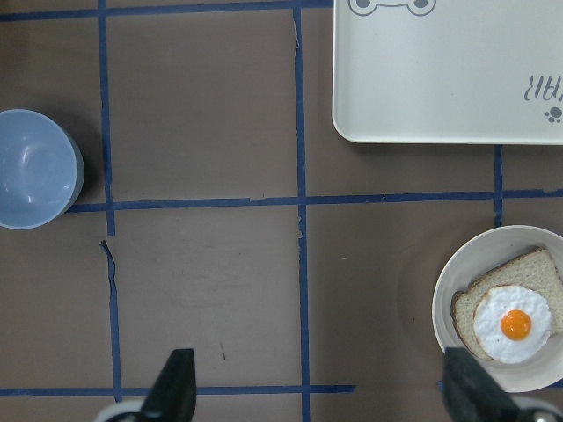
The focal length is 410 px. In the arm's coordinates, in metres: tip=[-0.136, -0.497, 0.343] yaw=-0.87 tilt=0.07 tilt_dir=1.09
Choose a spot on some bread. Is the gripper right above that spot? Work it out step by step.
Bread: at (532, 270)
Spot straight below the gripper: (302, 248)
Gap right in the image ≈ 0.273 m
Gap up in the image ≈ -0.025 m
Image right, in the arm's axes = (cos(yaw), sin(yaw)) = (cos(-0.87), sin(-0.87)) = (0.645, -0.764)
Image up, in the arm's axes = (-sin(yaw), cos(yaw)) = (0.764, 0.645)
Move = gap right × image right + gap up × image up = 0.273 × (0.645, -0.764) + (-0.025) × (0.764, 0.645) = (0.157, -0.225) m
New position = tip + move = (-0.136, -0.497) + (0.157, -0.225) = (0.021, -0.722) m
Distance to move = √(0.157² + (-0.225)²) = 0.274 m
Lined up (within 0.02 m)? 0.274 ≥ 0.02, so no
